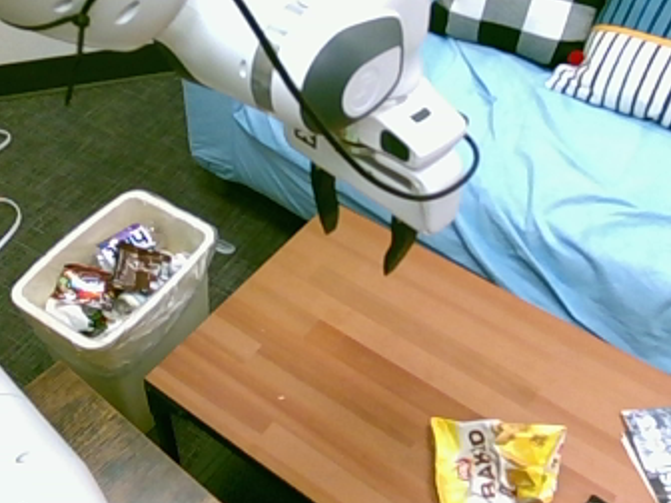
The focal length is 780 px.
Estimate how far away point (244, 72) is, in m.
0.59
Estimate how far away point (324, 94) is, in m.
0.56
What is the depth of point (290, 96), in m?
0.57
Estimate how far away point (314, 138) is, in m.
0.78
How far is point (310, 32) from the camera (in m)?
0.56
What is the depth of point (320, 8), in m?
0.56
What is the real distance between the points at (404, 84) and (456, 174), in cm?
9.3
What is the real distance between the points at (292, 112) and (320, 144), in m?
0.19
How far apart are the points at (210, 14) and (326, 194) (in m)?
0.28
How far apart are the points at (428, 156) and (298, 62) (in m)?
0.16
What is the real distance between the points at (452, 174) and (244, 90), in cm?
20.2
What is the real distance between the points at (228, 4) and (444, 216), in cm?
26.7
